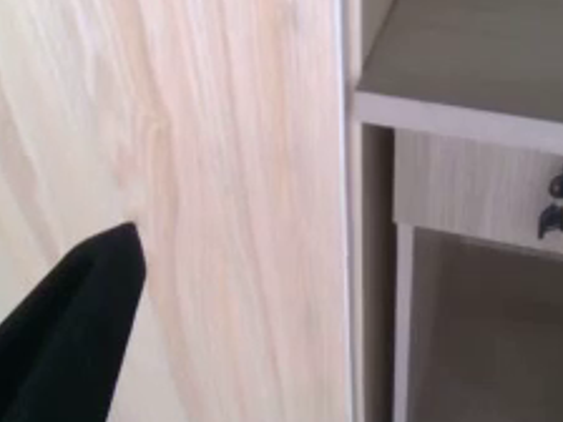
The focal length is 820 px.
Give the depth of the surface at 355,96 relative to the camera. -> Approximately 62.6 centimeters.
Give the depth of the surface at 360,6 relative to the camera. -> Approximately 60.1 centimeters.
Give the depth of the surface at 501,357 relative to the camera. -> Approximately 108.6 centimeters.
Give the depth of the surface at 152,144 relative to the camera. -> Approximately 71.7 centimeters.
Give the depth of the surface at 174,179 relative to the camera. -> Approximately 73.7 centimeters.
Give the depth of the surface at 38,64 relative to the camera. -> Approximately 69.5 centimeters.
